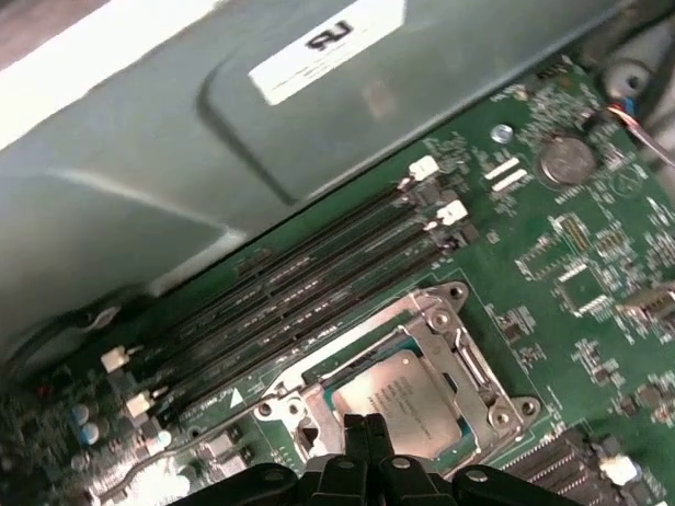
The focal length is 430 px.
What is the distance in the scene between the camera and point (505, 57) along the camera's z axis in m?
0.16

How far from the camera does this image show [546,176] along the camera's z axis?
17.9cm

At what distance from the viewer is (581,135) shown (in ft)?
0.60

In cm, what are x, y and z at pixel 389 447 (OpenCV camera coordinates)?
(1.5, 5.6, 12.4)

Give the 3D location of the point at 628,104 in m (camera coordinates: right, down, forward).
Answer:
(0.110, -0.056, 0.164)

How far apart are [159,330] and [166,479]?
0.210 feet

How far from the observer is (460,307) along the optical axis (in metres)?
0.18

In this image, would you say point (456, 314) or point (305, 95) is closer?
point (305, 95)

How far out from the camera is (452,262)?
0.598ft

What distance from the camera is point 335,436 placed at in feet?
0.56

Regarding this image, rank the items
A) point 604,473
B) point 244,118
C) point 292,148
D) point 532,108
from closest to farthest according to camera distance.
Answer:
point 244,118
point 292,148
point 604,473
point 532,108

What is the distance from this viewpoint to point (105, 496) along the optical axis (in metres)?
0.18

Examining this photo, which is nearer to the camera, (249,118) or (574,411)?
(249,118)

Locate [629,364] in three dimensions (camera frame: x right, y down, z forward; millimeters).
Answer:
(121, 46, 177)

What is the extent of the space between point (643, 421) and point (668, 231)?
0.08m

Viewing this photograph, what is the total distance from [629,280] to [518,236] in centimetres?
4.9

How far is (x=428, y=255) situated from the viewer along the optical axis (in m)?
0.18

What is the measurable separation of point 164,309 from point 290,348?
2.27 inches

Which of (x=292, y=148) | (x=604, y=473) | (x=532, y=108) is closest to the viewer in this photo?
(x=292, y=148)

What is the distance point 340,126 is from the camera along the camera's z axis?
0.12 meters

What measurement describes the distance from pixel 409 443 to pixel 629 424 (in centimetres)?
9.2

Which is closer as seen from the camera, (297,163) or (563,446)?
(297,163)

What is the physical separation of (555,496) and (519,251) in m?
0.11
